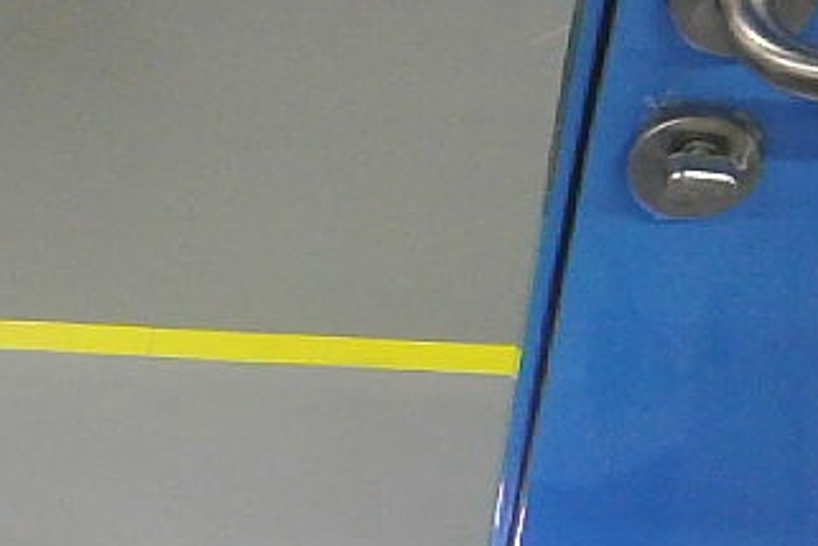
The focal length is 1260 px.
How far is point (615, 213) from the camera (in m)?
0.556
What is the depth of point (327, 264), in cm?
185.4
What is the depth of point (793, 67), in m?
0.428
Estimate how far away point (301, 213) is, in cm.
192.7
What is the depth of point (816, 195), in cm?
53.5
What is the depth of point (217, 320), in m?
1.793
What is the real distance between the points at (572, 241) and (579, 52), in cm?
9.0
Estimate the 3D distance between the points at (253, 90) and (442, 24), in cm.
37.9
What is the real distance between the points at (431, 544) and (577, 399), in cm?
90.5
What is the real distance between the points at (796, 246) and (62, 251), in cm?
147.1
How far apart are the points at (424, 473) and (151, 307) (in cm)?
48.4
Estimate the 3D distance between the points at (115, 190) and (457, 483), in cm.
75.6
